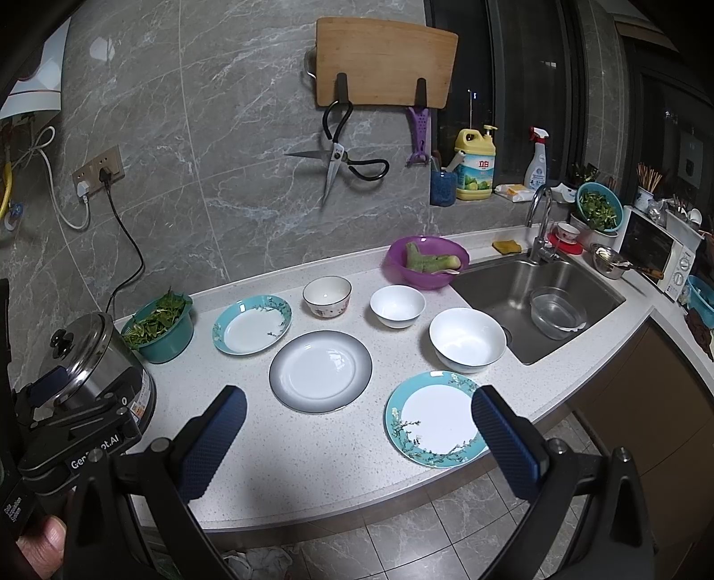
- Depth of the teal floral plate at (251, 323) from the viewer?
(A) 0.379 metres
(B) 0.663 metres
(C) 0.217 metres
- B
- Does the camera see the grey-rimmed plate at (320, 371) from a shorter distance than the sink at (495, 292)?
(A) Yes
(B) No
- A
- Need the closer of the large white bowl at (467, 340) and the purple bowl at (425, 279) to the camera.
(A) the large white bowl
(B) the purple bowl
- A
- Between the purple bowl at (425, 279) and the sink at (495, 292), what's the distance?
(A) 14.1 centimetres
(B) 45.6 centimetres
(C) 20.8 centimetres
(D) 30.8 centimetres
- D
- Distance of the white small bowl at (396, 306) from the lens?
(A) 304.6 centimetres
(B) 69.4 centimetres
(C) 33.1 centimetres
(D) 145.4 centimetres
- B
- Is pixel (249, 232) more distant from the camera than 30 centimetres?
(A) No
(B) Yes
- B
